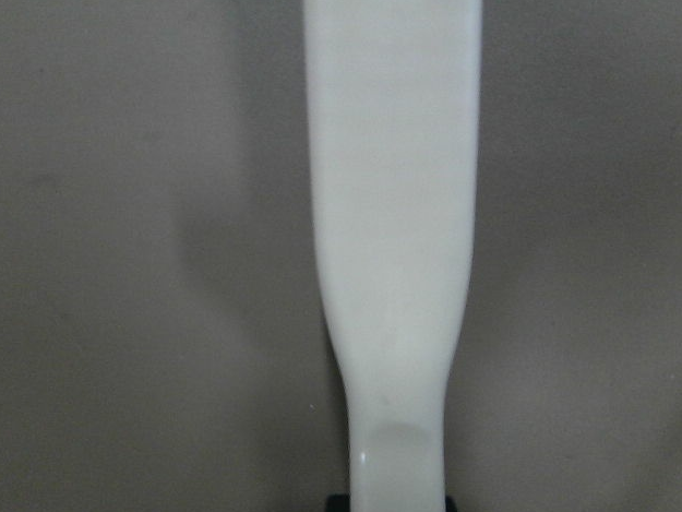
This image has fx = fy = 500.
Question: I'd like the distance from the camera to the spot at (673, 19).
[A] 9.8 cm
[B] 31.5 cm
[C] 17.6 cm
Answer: C

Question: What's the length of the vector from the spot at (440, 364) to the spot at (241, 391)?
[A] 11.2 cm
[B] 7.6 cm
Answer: A

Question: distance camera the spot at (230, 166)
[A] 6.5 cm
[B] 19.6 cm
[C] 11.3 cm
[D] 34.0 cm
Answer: B

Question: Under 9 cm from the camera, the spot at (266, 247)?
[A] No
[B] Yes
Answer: A

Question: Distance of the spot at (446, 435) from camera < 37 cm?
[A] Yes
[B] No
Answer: A

